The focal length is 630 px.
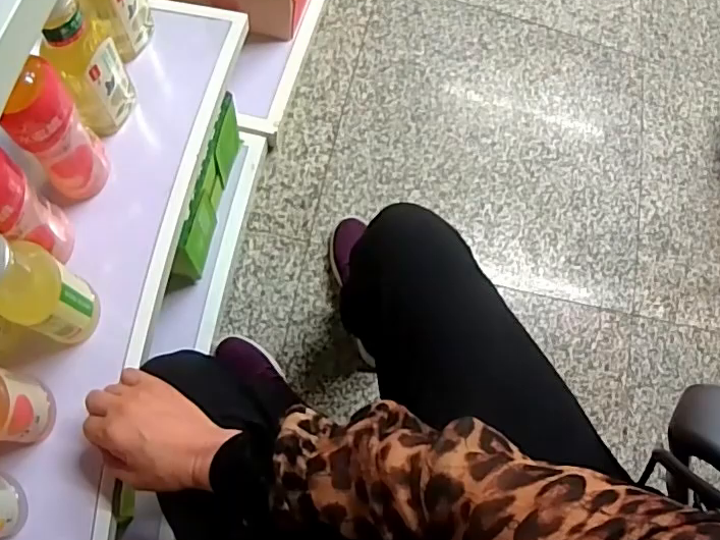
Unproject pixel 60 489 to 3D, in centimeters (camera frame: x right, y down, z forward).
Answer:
(-28.2, 20.5, 51.1)

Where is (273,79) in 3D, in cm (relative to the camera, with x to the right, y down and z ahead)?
(-15.3, -32.3, 103.2)

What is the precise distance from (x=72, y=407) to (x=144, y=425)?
137mm

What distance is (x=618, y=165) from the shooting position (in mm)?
1125

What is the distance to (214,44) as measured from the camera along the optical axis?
63.3 cm

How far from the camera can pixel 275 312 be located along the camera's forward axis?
3.287 feet

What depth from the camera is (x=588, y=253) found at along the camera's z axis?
42.33 inches

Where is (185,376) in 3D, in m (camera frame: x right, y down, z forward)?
(-0.160, 0.098, 0.553)

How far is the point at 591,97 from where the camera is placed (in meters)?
1.165

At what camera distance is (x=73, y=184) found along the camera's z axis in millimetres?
541

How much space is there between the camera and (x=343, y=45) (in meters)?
1.136

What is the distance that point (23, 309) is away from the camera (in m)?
0.426

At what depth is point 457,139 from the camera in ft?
3.634
